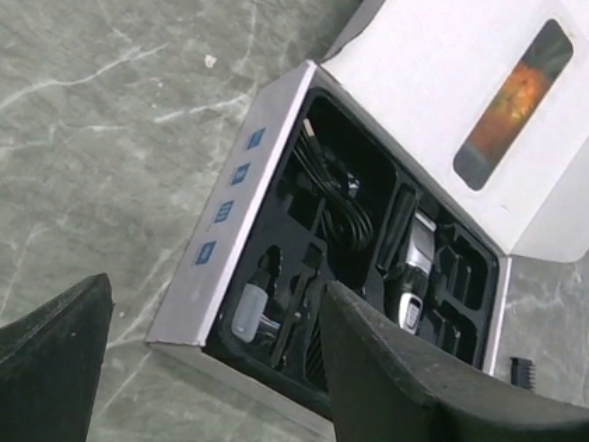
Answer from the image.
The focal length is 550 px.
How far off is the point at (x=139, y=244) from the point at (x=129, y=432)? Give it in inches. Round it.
4 in
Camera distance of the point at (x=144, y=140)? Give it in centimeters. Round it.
35 cm
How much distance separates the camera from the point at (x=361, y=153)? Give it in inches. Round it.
17 in
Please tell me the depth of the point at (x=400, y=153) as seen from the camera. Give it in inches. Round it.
17 in
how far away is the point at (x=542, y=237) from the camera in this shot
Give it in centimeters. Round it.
50 cm
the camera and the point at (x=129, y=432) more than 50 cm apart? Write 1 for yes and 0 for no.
0
